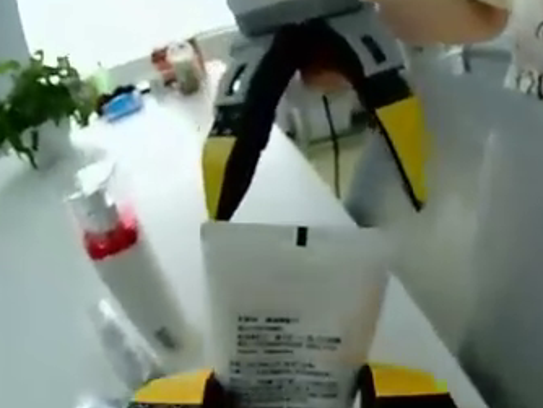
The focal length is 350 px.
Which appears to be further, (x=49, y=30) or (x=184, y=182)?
(x=49, y=30)

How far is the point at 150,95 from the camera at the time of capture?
1.335 m

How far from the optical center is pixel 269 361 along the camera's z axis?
3.92 inches

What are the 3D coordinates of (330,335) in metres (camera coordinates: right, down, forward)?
(0.018, 0.040, 0.099)

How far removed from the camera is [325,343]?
3.91 inches

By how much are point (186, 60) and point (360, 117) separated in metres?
1.581

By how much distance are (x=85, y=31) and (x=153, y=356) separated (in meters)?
2.345

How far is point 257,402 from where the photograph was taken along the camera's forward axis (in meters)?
0.100

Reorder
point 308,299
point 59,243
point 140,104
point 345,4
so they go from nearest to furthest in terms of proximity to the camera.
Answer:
point 308,299, point 345,4, point 59,243, point 140,104

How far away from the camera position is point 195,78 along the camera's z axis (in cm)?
115.1

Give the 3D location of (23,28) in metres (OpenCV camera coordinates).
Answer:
(-1.726, -1.211, 1.702)

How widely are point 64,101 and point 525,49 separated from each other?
997 millimetres

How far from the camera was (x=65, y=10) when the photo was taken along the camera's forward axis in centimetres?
174.3

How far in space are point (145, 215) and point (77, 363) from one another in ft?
0.826

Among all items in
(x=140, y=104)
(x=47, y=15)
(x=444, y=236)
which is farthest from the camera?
(x=47, y=15)

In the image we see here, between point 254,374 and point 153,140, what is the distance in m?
0.756

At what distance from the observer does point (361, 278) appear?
0.103 metres

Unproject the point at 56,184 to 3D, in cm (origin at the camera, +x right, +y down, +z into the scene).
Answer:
(-50.8, -4.7, 70.1)

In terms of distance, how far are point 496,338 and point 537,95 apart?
0.675 feet

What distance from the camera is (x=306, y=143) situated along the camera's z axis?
7.884 ft

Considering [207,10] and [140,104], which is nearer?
[140,104]

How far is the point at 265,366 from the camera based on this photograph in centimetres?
10.0

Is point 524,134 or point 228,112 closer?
point 228,112
